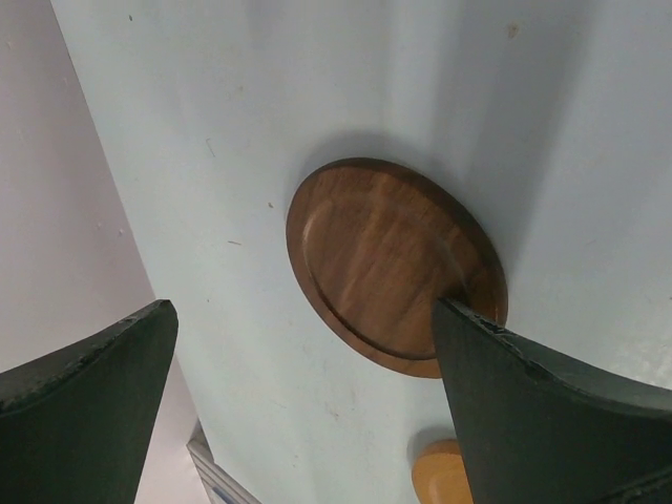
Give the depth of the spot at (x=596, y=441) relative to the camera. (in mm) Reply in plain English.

The depth of the spot at (x=596, y=441) is 68mm.

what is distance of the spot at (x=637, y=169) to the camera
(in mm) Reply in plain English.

The spot at (x=637, y=169) has a depth from the camera of 106mm.

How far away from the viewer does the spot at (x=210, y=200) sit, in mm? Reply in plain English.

The distance between the lens and the spot at (x=210, y=200) is 221mm.

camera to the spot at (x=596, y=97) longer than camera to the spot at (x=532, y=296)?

No.

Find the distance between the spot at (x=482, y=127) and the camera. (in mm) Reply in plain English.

The camera is separated from the spot at (x=482, y=127) by 123mm.

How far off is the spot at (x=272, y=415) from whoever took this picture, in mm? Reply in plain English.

By my estimate, the spot at (x=272, y=415) is 308mm from the camera.

